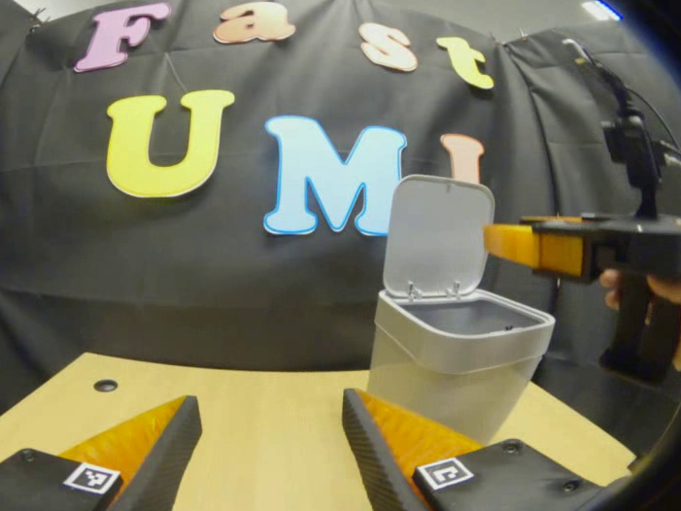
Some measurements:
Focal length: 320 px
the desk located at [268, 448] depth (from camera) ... 473 millimeters.
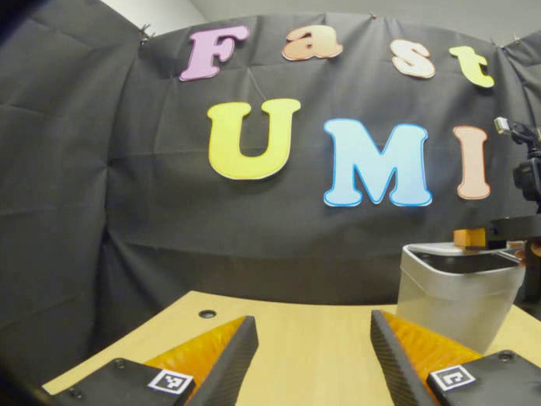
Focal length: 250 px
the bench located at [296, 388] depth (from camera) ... 407 millimeters.
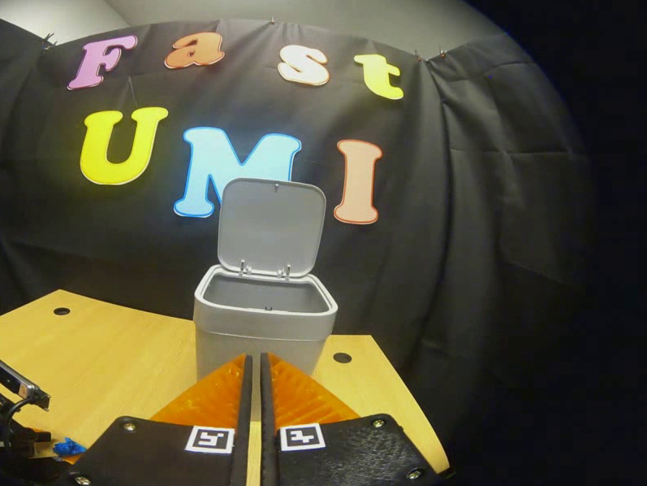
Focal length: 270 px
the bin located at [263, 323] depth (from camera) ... 307 millimeters.
